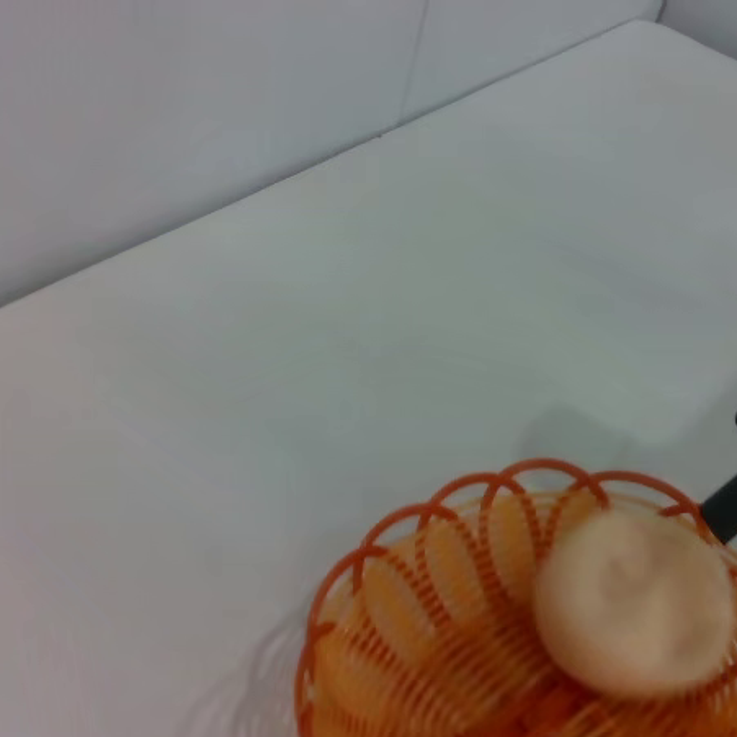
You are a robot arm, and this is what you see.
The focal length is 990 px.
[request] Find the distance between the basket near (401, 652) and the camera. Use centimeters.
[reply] about 32.3 centimeters
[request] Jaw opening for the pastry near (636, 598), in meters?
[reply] about 0.062 meters
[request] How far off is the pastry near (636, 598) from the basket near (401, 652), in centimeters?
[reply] about 7.7 centimeters
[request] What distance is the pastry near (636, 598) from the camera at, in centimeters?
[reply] about 30.7 centimeters
